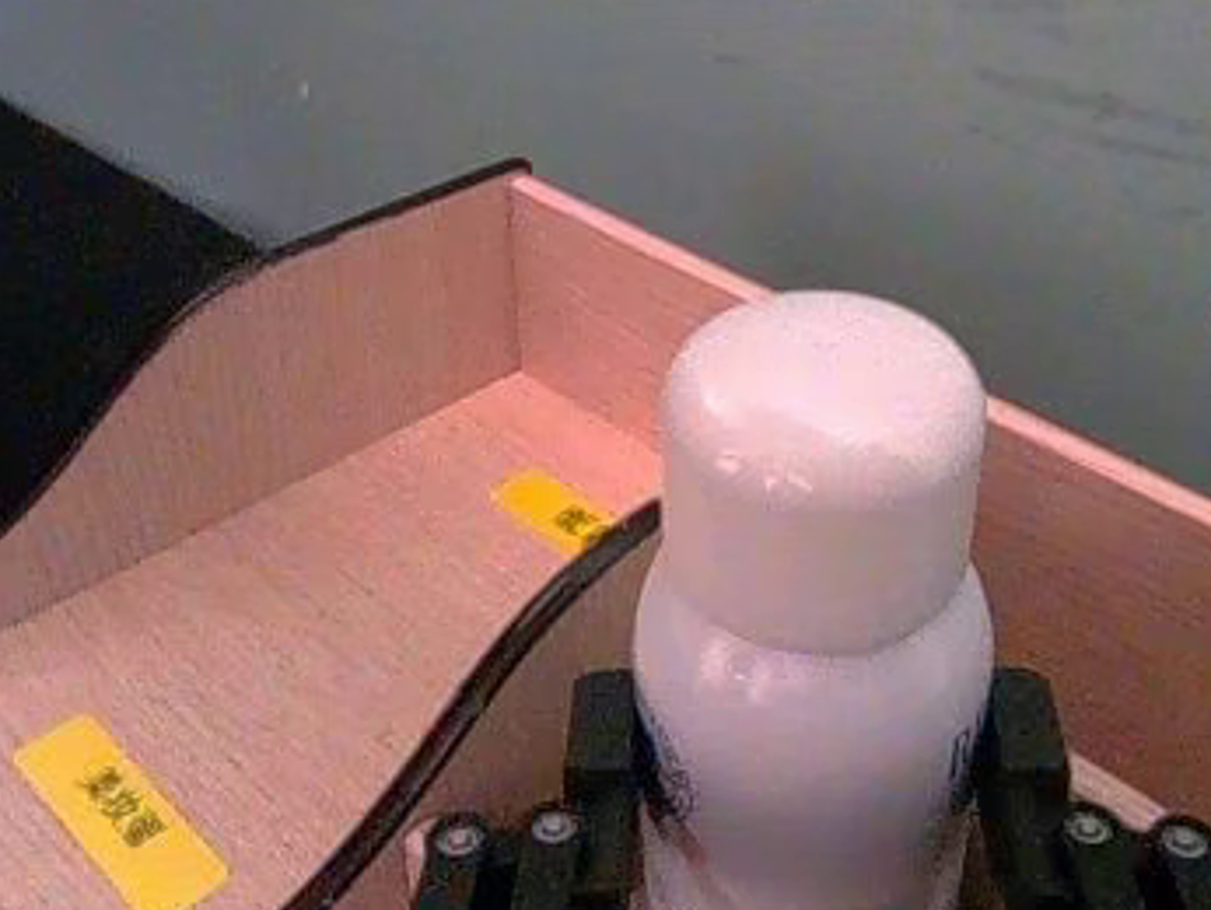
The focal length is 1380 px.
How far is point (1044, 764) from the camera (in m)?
0.146
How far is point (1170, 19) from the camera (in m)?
0.288
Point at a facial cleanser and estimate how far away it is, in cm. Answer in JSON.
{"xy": [810, 607], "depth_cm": 13.5}
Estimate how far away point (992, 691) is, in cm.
15.5
